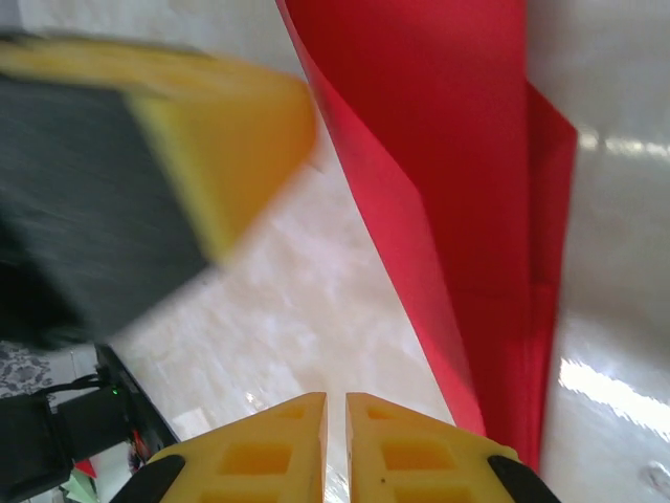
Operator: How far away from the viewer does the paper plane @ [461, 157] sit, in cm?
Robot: The depth is 11.4 cm.
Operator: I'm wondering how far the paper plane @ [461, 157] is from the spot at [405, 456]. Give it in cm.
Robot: 7.8 cm
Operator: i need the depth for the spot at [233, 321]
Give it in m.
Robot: Maybe 0.236 m.
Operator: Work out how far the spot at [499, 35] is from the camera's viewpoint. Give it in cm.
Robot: 10.0 cm or so.
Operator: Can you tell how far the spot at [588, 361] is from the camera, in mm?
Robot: That's 103 mm.
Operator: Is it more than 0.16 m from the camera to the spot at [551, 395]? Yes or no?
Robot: No
